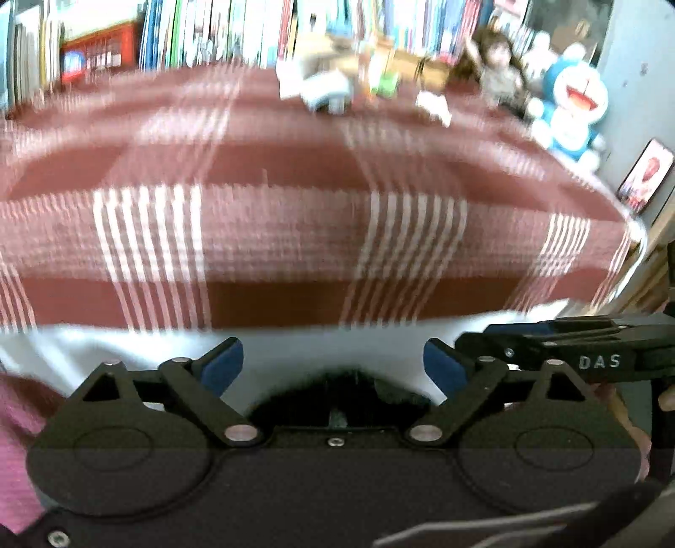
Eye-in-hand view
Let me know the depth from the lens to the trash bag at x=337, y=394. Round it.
38 cm.
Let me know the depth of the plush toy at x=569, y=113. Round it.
48 cm.
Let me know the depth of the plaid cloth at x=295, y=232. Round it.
23 cm.
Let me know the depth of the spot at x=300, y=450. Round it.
5 cm.
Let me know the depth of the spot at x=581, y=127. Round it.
49 cm.
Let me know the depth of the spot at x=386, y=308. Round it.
31 cm.
